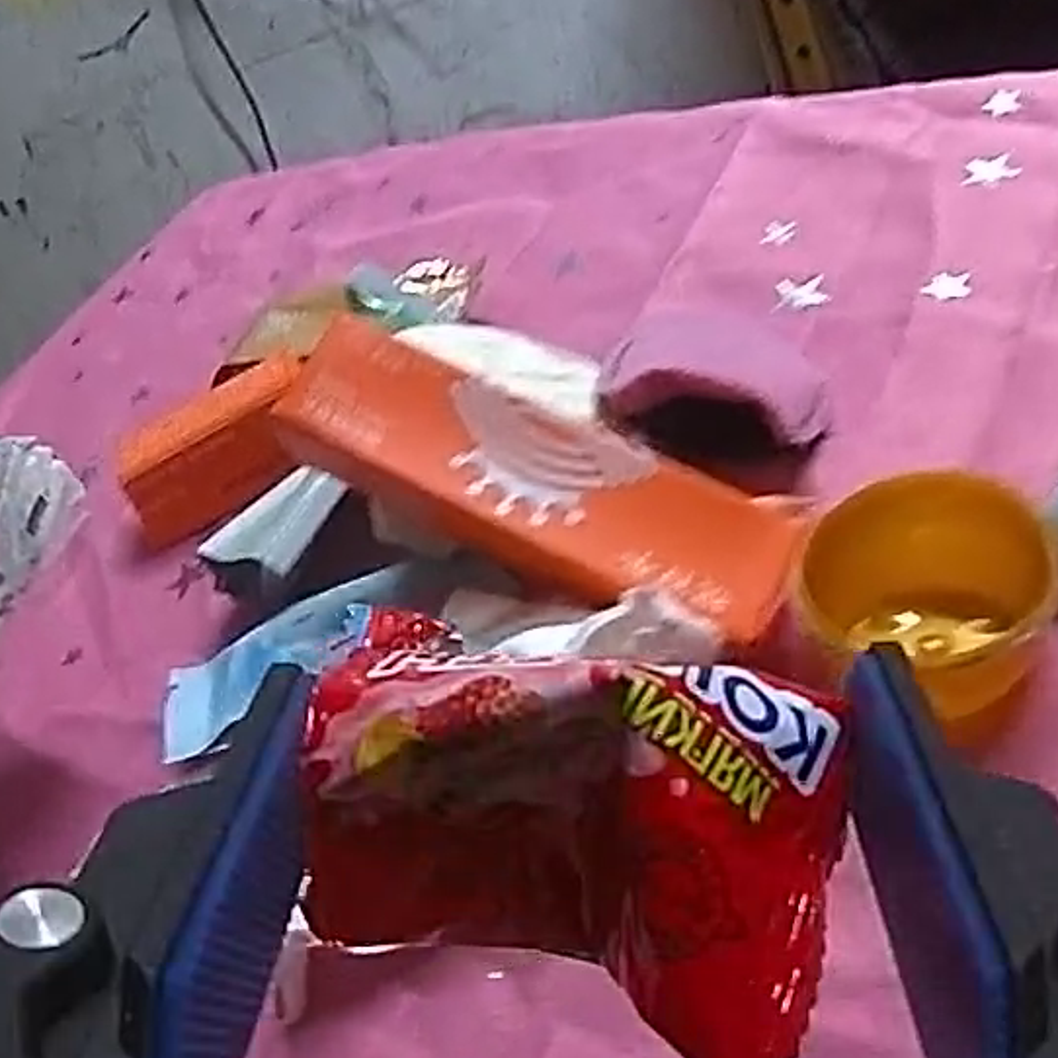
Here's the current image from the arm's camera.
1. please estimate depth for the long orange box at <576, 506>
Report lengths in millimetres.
195 mm
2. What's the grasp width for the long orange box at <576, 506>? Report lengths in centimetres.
2.6 cm
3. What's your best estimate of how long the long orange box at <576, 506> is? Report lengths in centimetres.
9.0 cm
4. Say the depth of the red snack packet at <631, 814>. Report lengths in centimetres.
10.5 cm
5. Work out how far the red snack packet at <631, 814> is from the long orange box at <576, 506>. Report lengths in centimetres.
9.3 cm
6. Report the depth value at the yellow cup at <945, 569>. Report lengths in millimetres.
192 mm
